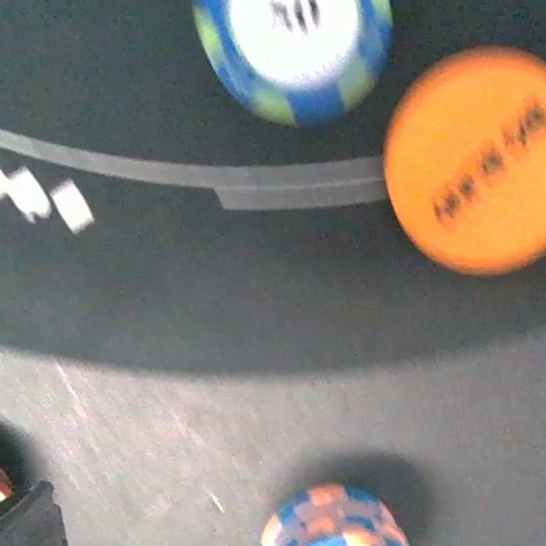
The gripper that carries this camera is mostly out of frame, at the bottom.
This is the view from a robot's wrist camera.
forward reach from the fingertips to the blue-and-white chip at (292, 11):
7.0 cm
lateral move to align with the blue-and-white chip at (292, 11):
0.5 cm to the left
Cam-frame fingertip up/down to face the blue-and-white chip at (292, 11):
up
